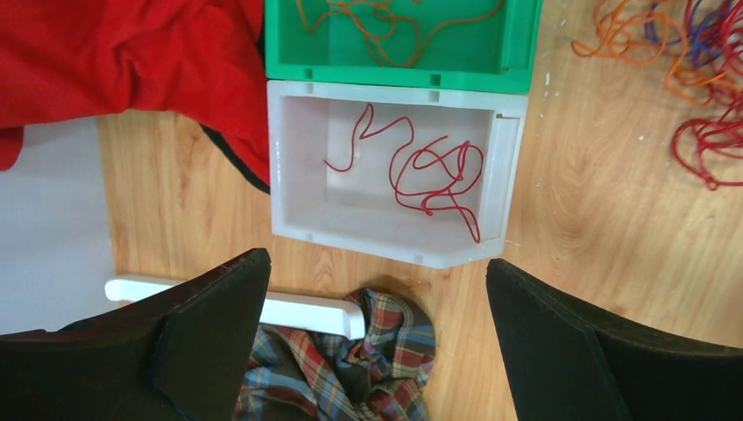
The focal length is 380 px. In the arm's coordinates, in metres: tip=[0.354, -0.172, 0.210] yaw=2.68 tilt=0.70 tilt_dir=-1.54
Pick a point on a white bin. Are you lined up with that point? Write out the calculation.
White bin: pixel (336, 210)
Where the gripper would land, going straight down: (463, 181)
Gap right in the image ≈ -0.110 m
Gap up in the image ≈ -0.032 m
Image right, in the arm's axes = (cos(yaw), sin(yaw)) = (cos(2.68), sin(2.68)) = (-0.895, 0.445)
Image up, in the arm's axes = (-sin(yaw), cos(yaw)) = (-0.445, -0.895)
Move = gap right · image right + gap up · image up = -0.110 · (-0.895, 0.445) + (-0.032) · (-0.445, -0.895) = (0.113, -0.020) m
New position = tip + move = (0.354, -0.172) + (0.113, -0.020) = (0.467, -0.192) m
Distance to move = √(0.113² + (-0.020)²) = 0.115 m
Lined up (within 0.02 m)? 0.115 ≥ 0.02, so no
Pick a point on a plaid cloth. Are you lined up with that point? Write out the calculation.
Plaid cloth: pixel (321, 376)
Where the gripper would land, going straight down: (463, 181)
Gap right in the image ≈ -0.114 m
Gap up in the image ≈ -0.193 m
Image right, in the arm's axes = (cos(yaw), sin(yaw)) = (cos(2.68), sin(2.68)) = (-0.895, 0.445)
Image up, in the arm's axes = (-sin(yaw), cos(yaw)) = (-0.445, -0.895)
Move = gap right · image right + gap up · image up = -0.114 · (-0.895, 0.445) + (-0.193) · (-0.445, -0.895) = (0.188, 0.122) m
New position = tip + move = (0.354, -0.172) + (0.188, 0.122) = (0.542, -0.050) m
Distance to move = √(0.188² + 0.122²) = 0.224 m
Lined up (within 0.02 m)? 0.224 ≥ 0.02, so no
